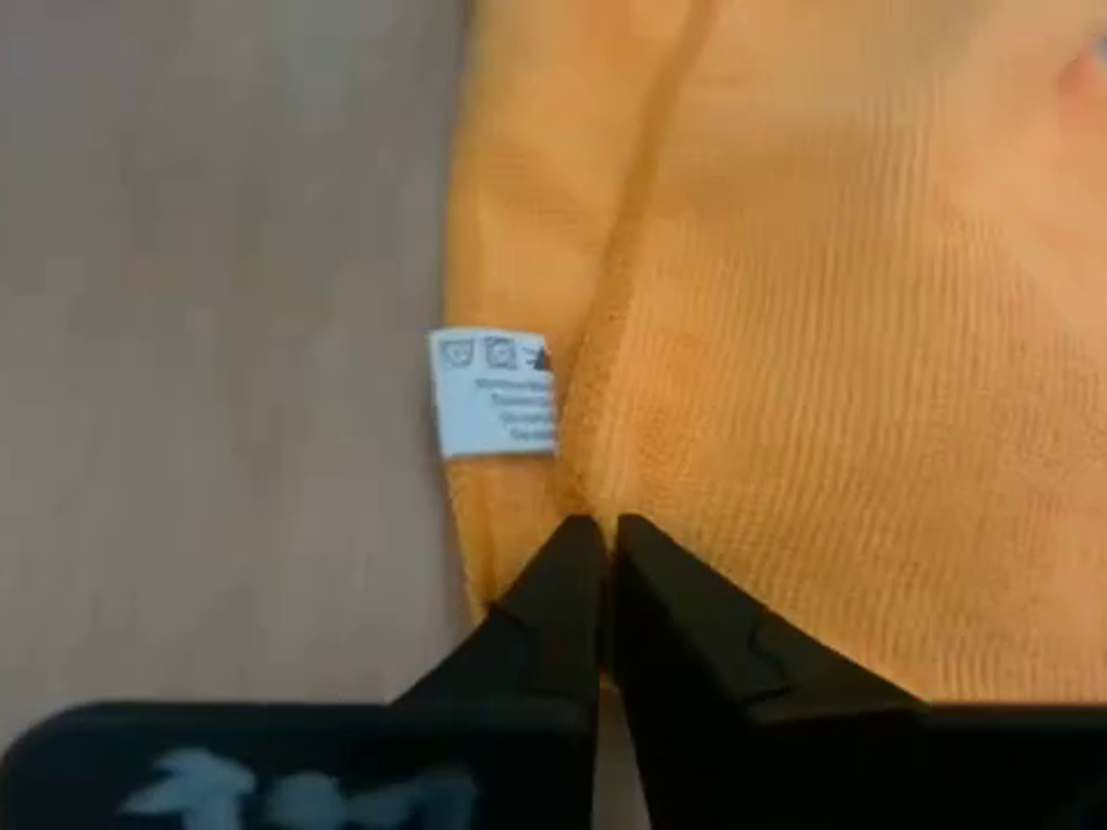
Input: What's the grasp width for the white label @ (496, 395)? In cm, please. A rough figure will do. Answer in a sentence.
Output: Side to side, the width of the white label @ (496, 395) is about 2 cm.
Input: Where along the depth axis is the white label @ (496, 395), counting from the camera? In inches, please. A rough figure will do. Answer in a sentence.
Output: In camera coordinates, the white label @ (496, 395) has a depth of 5 in.
